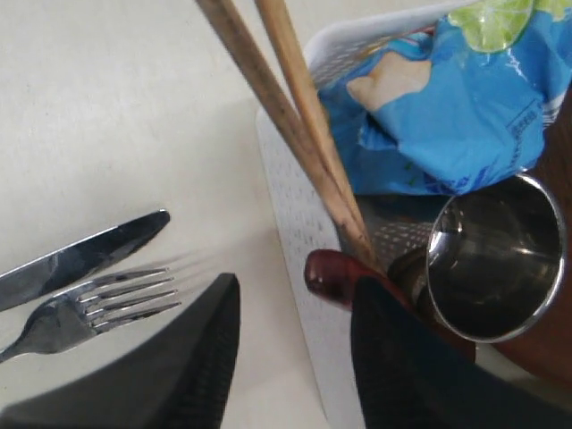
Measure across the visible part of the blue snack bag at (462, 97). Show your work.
Real size: about 6.0 cm
Edges: (437, 24), (492, 184)
Size in the image = sqrt((492 - 437)^2 + (184 - 24)^2) = 169 px
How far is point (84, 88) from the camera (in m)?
0.200
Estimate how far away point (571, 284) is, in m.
0.216
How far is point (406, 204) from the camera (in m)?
0.191
